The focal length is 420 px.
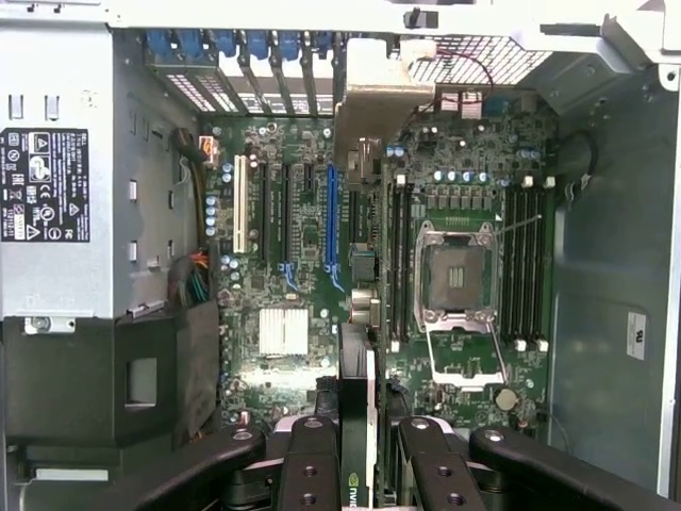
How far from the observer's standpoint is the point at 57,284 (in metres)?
0.24

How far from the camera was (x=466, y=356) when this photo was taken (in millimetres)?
392

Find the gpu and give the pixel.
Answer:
(359, 484)

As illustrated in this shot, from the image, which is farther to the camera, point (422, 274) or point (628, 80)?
point (422, 274)

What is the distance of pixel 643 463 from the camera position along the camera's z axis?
10.27 inches

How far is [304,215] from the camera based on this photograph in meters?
0.38

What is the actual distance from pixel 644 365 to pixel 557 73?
0.21 metres

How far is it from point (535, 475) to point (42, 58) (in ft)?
0.99

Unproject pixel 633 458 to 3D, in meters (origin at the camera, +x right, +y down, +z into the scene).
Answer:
(0.192, 0.129, 0.271)

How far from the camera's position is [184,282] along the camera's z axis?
1.045 ft

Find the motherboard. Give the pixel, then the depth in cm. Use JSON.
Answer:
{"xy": [278, 384], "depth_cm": 39.0}

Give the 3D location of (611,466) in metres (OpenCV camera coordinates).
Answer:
(0.194, 0.147, 0.295)

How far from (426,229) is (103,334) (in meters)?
0.27

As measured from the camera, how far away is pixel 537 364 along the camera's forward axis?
1.293ft

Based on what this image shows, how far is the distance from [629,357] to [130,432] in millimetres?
326

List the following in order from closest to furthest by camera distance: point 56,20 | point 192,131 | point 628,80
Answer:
point 56,20
point 628,80
point 192,131

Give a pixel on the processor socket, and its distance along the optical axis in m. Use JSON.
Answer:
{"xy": [458, 277], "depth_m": 0.388}

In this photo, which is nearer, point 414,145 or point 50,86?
point 50,86

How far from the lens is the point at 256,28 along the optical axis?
23.1cm

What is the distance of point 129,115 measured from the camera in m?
0.26
